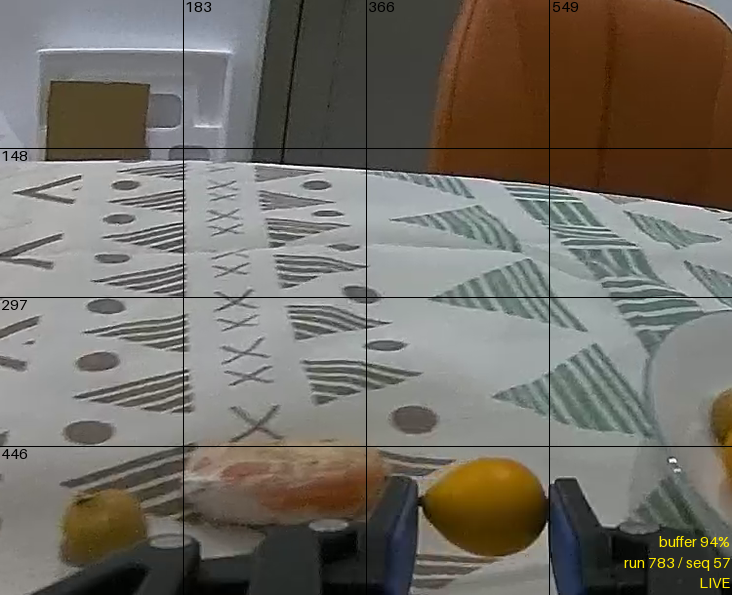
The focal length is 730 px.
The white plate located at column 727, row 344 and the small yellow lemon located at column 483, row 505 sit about two hundred sixteen millimetres from each other.
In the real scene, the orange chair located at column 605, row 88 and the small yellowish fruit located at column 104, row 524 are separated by seven hundred thirty-six millimetres, point to point.
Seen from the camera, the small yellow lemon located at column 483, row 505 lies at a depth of one hundred forty-one millimetres.
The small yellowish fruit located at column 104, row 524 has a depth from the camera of one hundred ninety-seven millimetres.
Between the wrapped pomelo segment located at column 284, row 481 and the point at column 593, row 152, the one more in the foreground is the wrapped pomelo segment located at column 284, row 481.
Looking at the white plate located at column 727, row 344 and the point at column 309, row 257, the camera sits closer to the white plate located at column 727, row 344.
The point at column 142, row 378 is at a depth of two hundred seventy-seven millimetres.
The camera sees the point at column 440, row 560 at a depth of two hundred twenty-four millimetres.
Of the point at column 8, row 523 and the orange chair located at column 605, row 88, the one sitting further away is the orange chair located at column 605, row 88.
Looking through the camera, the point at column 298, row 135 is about one thousand six hundred seventy-three millimetres away.
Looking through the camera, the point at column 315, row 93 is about one thousand six hundred thirty-three millimetres away.
